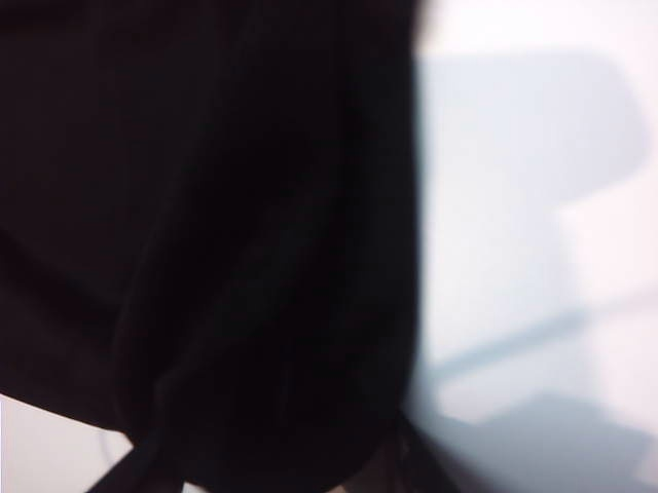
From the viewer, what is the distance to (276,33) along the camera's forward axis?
0.11m

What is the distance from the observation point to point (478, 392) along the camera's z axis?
0.10m

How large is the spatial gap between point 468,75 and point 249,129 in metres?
0.05

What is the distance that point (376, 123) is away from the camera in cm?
10.3

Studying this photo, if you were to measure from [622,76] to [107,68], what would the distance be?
13.9 centimetres

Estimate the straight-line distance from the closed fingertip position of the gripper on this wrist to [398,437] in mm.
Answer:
26

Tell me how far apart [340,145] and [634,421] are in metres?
0.08

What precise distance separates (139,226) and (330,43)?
0.08m

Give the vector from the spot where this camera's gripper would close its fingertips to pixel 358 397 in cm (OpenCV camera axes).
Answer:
(1.4, -0.2, 1.3)

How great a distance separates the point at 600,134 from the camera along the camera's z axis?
0.267ft

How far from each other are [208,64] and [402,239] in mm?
74

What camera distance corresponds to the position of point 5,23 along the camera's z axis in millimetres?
164

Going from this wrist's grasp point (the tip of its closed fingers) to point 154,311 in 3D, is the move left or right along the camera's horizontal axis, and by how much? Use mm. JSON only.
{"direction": "left", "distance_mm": 41}

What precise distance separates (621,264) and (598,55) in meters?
0.04

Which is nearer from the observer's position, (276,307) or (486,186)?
(486,186)

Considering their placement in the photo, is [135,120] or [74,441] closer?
[135,120]

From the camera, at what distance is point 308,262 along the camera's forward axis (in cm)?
11.1

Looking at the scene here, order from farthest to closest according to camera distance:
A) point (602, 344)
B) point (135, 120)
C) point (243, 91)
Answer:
point (135, 120), point (243, 91), point (602, 344)

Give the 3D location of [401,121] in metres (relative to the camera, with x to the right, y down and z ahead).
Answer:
(0.014, -0.026, 0.100)

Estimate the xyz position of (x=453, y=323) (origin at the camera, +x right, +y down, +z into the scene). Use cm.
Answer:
(2.5, 1.6, 9.8)

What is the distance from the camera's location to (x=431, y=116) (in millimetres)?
97

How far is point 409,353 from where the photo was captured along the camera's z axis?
10.3cm

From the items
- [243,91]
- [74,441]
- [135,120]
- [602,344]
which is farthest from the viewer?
[74,441]

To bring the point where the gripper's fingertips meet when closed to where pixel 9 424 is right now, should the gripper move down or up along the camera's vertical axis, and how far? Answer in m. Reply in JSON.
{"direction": "down", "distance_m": 0.042}

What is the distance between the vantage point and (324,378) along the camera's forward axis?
11.1 cm

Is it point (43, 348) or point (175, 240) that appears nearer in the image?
point (175, 240)

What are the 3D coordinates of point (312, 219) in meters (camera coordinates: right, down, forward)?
(-0.005, -0.006, 0.110)
